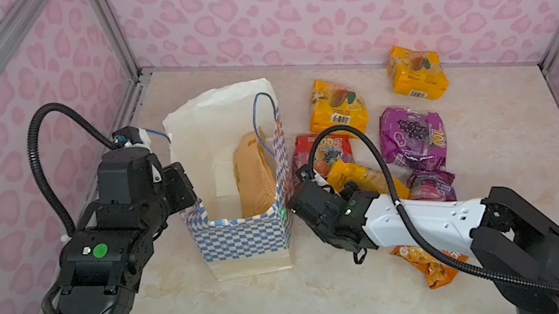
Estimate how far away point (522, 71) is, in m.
1.238
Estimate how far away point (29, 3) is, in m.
0.792
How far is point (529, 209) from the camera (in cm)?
51.8
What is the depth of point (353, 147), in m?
1.061
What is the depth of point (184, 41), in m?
1.190
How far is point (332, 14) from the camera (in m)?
1.126
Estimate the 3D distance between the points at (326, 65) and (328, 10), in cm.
18.4
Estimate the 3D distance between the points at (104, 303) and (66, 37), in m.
0.714
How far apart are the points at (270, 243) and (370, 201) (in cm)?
21.7
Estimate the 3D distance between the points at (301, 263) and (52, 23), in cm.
72.6
